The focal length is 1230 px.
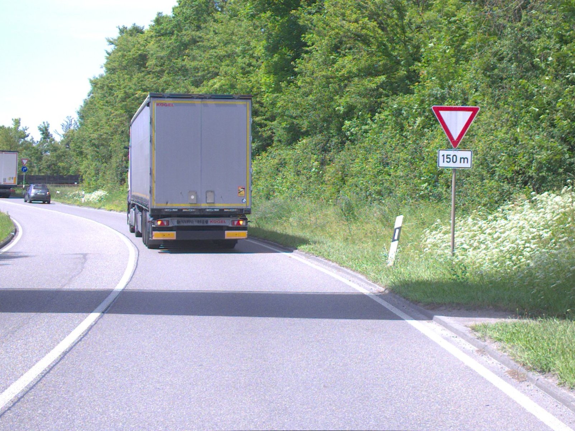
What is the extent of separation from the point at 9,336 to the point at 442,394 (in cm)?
584

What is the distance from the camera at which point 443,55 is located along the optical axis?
3550cm

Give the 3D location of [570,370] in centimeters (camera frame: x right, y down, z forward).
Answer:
(220, 120, 955)

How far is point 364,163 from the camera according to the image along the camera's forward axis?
1690 inches

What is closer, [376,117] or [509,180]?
[509,180]

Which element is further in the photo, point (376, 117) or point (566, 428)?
point (376, 117)

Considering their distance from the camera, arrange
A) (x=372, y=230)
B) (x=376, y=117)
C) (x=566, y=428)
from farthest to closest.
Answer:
(x=376, y=117), (x=372, y=230), (x=566, y=428)

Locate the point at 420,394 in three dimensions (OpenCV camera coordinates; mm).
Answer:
(1015, 1355, 9372)

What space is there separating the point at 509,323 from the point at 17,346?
5357mm

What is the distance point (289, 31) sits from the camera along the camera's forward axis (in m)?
56.3

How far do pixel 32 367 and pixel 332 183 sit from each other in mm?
37432

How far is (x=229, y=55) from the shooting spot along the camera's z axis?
218ft

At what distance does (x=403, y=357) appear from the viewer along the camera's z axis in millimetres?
11447

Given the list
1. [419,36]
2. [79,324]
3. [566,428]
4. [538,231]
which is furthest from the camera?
[419,36]

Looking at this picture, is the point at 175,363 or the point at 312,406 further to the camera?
the point at 175,363

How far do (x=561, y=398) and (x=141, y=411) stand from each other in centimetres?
301

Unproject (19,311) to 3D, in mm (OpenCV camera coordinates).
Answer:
(-3506, 1254, 16180)

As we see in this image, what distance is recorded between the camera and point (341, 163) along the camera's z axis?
4518 cm

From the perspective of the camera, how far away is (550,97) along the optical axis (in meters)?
24.9

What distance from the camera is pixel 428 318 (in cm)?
1493

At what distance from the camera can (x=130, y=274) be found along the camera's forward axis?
23143 mm

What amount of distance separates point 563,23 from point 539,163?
291cm

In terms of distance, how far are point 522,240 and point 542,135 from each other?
22.7ft
